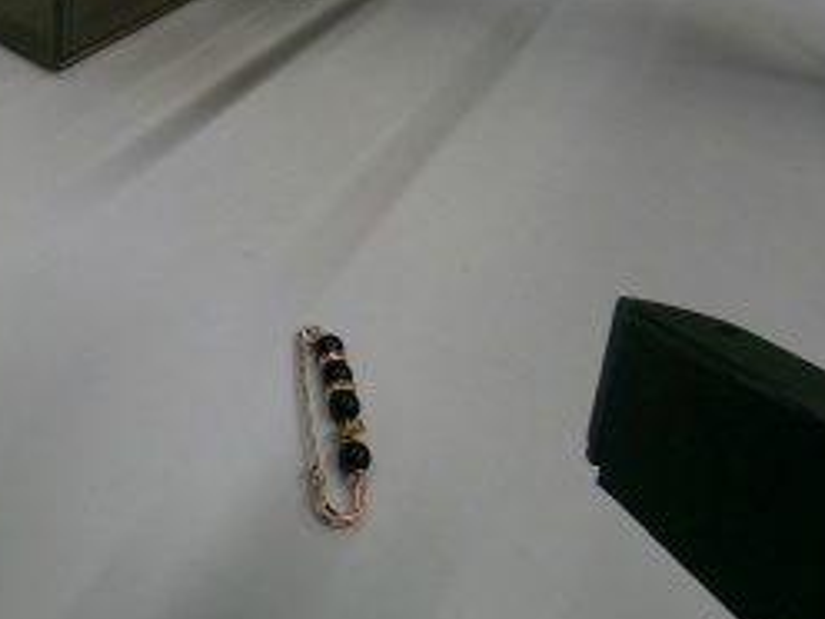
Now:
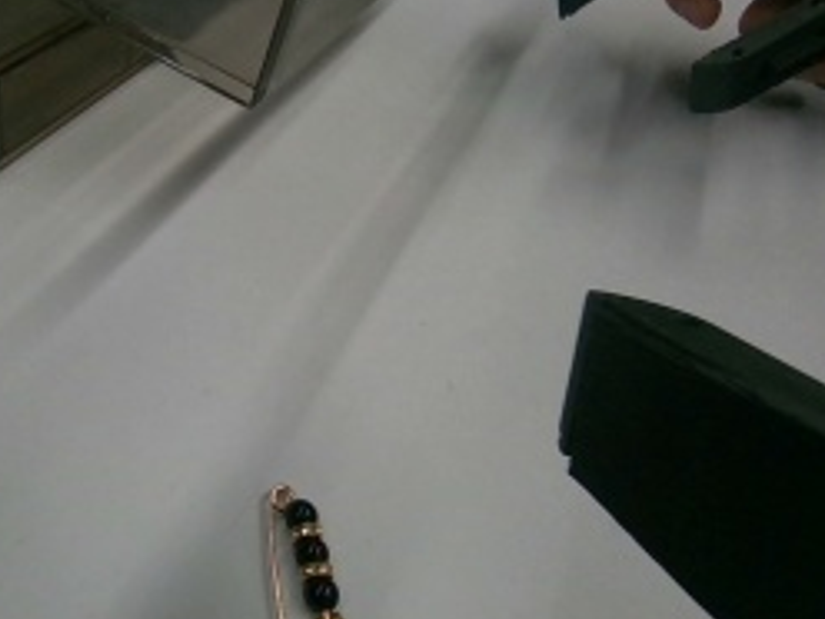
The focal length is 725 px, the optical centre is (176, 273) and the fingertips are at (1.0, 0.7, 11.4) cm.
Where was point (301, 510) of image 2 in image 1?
[329, 343]
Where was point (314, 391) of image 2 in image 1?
[345, 258]
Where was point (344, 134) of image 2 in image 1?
[392, 51]
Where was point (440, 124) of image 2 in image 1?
[483, 47]
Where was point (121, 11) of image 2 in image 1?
out of view
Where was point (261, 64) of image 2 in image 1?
out of view
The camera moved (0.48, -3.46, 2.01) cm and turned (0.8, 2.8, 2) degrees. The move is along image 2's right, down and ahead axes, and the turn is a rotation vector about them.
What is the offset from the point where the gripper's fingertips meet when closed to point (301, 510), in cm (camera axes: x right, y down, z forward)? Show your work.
Same point in image 1: (329, 343)
Lens distortion: small
Corrected for the turn = (329, 343) rotated by (-0.8, -2.8, -2) degrees = (295, 348)
Parallax in y = 348 − 510 = -162 px
Pixels from centre = 348 − 273 = 75 px
Depth = (focal length × move down − pixels from centre × move ahead) / parallax = (725 × (-3.46) − 75 × 2.01) / (-162) = (-2508.5 − 150.75) / (-162) = -2659.25 / (-162) = 16.4 cm
Right of the camera = (x − centre x) × depth / focal length = (301 − 176) × 16.4 / 725 = 2.8 cm
Down from the camera = (y − centre y) × depth / focal length = (510 − 273) × 16.4 / 725 = 5.4 cm
Offset = (right, down, depth) − fingertips = (2.8, 5.4, 16.4) − (1.0, 0.7, 11.4) = (1.8, 4.7, 5.0) cm
Would closing now pinch that exact spot? no
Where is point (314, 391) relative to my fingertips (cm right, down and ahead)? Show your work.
Same point in image 1: (345, 258)
Lens distortion: small
Corrected for the turn = (345, 258) rotated by (-0.8, -2.8, -2) degrees = (308, 263)
Parallax in y = 263 − 391 = -128 px
Pixels from centre = 263 − 273 = -10 px
Depth = (focal length × move down − pixels from centre × move ahead) / parallax = (725 × (-3.46) − (-10) × 2.01) / (-128) = (-2508.5 − (-20.1)) / (-128) = -2488.4 / (-128) = 19.4 cm
Right of the camera = (x − centre x) × depth / focal length = (314 − 176) × 19.4 / 725 = 3.7 cm
Down from the camera = (y − centre y) × depth / focal length = (391 − 273) × 19.4 / 725 = 3.2 cm
Offset = (right, down, depth) − fingertips = (3.7, 3.2, 19.4) − (1.0, 0.7, 11.4) = (2.7, 2.5, 8.0) cm
Would closing now pinch that exact spot? no
